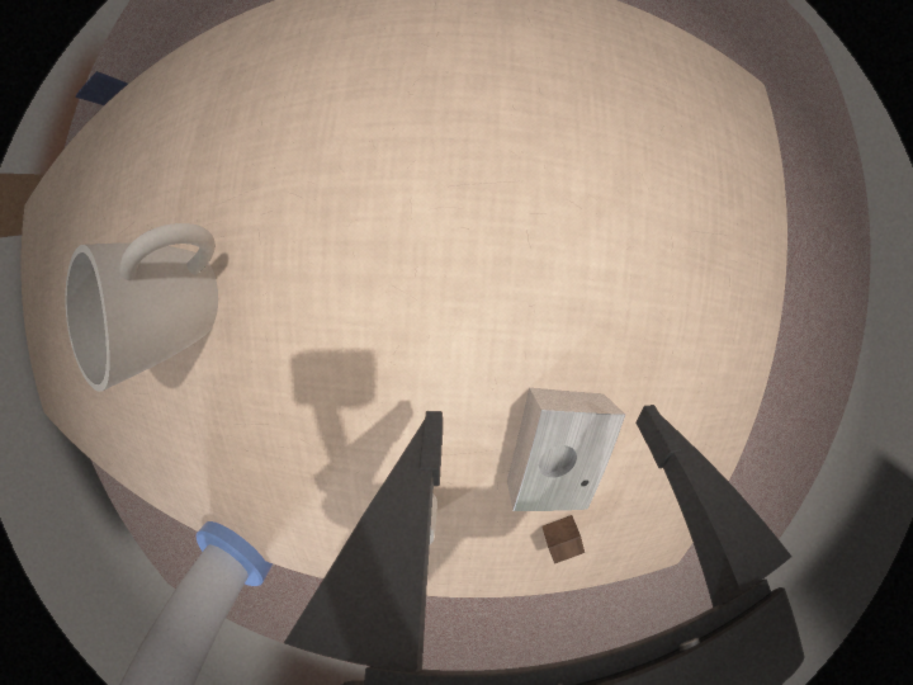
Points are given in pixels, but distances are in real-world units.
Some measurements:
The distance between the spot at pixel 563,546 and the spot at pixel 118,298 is 28.9 cm.
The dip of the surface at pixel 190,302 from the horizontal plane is 84 deg.
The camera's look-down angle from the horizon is 76 deg.
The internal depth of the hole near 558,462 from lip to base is 0.6 cm.
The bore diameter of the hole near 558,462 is 2.1 cm.
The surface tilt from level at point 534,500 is 0 deg.
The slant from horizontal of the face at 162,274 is 87 deg.
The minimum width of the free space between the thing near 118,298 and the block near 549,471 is 18.6 cm.
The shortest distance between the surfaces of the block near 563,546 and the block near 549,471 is 3.3 cm.
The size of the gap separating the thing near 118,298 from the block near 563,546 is 26.5 cm.
